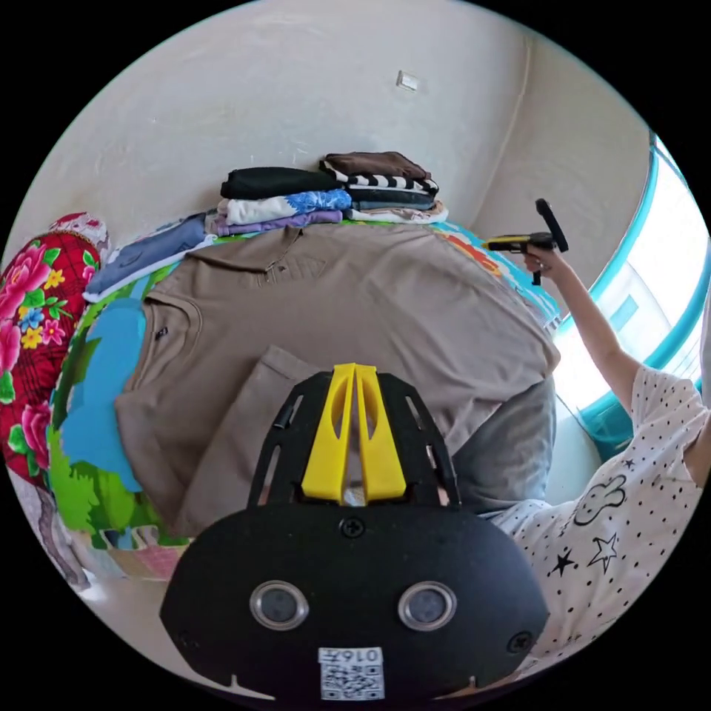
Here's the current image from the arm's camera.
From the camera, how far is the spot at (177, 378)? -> 249 millimeters, roughly.
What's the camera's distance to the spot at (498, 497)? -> About 410 millimeters.
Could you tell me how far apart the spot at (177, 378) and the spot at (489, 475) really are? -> I get 739 millimeters.
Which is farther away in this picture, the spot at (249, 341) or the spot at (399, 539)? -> The spot at (249, 341), it's more distant.
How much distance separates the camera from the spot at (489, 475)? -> It's roughly 460 millimeters from the lens.
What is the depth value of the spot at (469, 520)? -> Its depth is about 44 millimeters.
